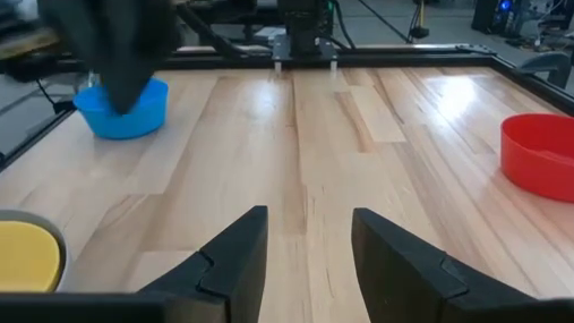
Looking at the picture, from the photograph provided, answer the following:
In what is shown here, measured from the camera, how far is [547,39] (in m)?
3.714

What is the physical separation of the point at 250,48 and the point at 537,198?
0.594m

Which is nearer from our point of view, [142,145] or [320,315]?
[320,315]

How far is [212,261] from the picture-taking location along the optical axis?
7.0 centimetres

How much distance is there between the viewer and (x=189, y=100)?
0.583 metres

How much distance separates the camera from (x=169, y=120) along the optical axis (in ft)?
1.694

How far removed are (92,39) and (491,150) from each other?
430mm

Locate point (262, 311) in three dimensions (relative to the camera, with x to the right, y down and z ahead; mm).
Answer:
(-17, 103, 252)

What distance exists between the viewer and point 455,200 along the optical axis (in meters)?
0.356

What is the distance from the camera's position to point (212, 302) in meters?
0.054

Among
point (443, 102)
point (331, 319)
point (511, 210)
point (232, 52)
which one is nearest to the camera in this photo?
point (331, 319)

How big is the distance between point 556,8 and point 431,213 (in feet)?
15.070

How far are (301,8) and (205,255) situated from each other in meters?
0.650

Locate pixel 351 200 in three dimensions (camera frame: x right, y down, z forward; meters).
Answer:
(0.063, 0.037, 0.359)

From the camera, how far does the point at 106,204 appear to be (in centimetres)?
35.4

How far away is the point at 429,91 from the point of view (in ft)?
1.997

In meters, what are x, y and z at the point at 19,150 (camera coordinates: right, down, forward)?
(-0.332, -0.014, 0.447)

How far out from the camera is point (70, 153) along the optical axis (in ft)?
1.441

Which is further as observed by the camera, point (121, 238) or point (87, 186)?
point (87, 186)

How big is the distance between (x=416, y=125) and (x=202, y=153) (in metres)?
0.286

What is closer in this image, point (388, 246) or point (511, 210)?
point (388, 246)

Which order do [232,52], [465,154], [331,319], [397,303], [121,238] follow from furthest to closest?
1. [232,52]
2. [465,154]
3. [121,238]
4. [331,319]
5. [397,303]

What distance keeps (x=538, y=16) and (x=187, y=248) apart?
4.743 m
